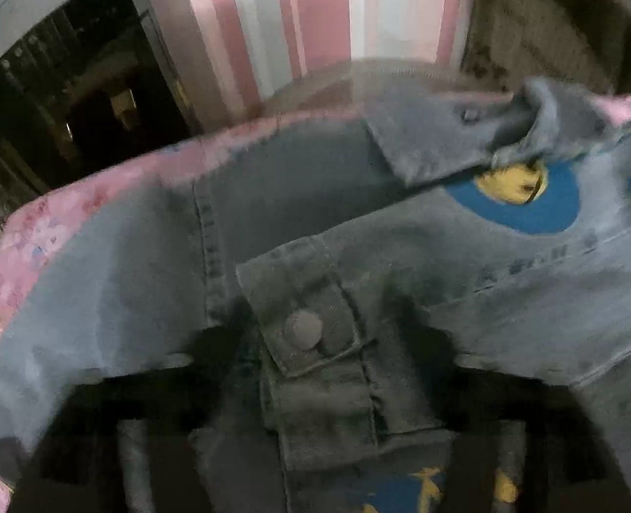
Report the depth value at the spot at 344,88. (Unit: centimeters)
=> Around 60.9 cm
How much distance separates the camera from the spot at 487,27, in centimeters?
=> Around 48.9 cm
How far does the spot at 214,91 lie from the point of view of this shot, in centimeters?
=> Around 64.6 cm
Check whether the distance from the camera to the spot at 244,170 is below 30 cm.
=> Yes
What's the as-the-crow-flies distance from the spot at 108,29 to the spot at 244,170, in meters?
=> Around 0.276 m
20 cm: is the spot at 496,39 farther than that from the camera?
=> Yes
